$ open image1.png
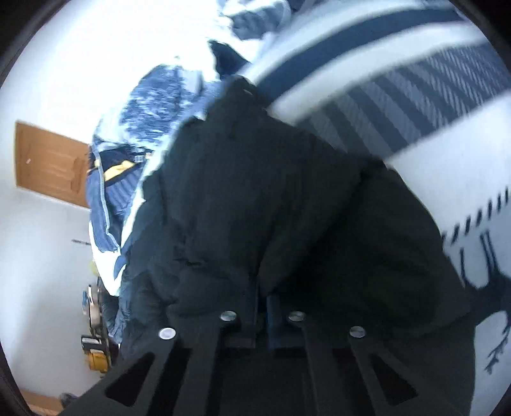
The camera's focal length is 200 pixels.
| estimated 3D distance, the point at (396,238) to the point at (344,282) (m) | 0.039 |
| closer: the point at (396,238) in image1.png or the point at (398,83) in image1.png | point at (396,238) in image1.png |
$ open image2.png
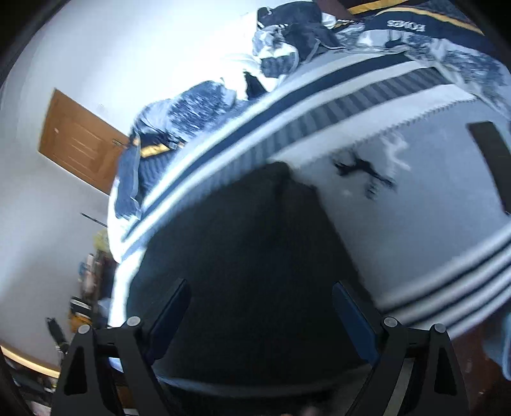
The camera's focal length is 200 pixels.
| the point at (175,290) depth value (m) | 0.103 |
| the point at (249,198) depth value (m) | 0.269 |
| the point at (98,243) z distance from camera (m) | 1.460 |
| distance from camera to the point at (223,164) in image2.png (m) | 0.516 |
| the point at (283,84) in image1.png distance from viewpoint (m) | 0.227 |
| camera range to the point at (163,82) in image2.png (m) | 1.332 |
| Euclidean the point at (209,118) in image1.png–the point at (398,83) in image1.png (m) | 0.205 |
